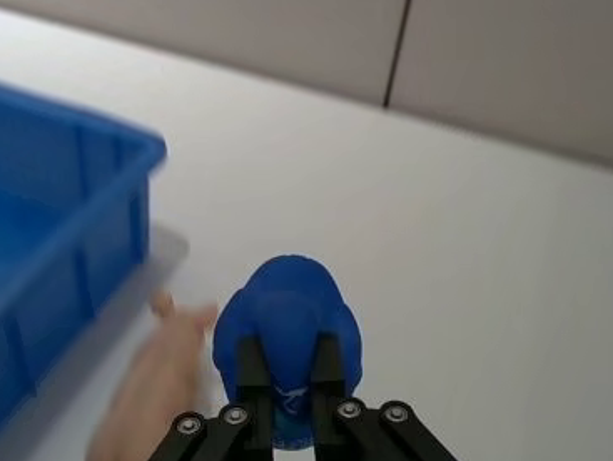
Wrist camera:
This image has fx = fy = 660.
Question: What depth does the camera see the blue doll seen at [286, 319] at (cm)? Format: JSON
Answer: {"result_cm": 16.7}

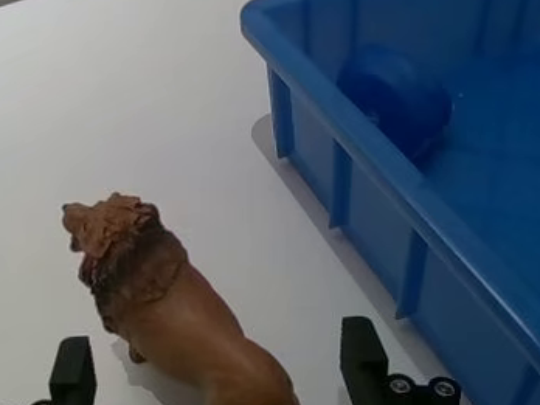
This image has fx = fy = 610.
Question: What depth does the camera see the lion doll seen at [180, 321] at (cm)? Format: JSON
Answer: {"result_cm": 16.3}

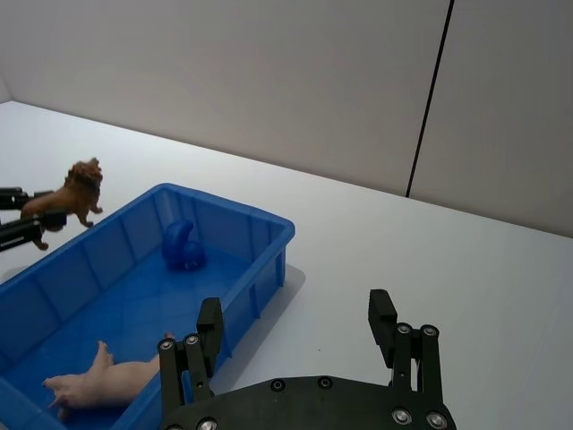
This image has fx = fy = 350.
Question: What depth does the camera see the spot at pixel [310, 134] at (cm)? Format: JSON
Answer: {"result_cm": 54.3}

